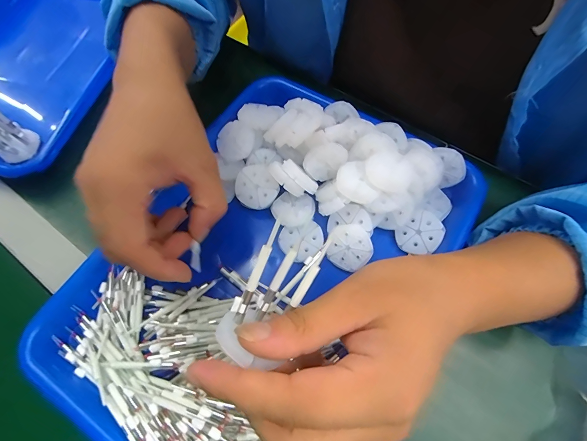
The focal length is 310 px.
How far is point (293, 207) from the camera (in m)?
0.271
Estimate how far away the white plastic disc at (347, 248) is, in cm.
25.6
